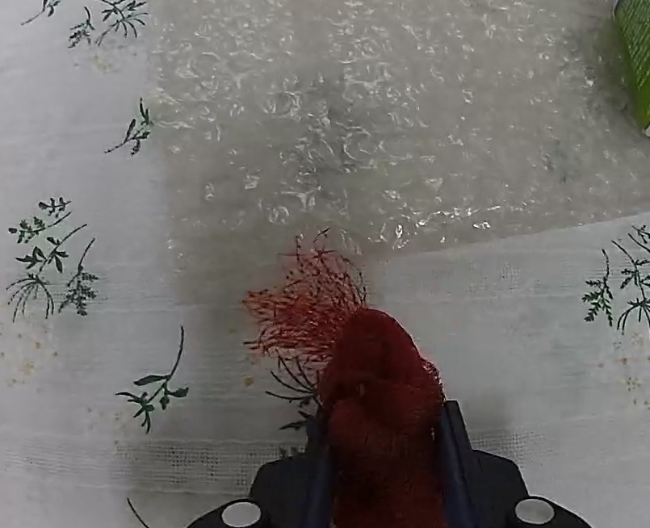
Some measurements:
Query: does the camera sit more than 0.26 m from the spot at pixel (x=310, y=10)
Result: no
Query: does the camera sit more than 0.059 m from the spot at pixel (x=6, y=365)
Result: yes
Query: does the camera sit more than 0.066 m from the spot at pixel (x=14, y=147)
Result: yes
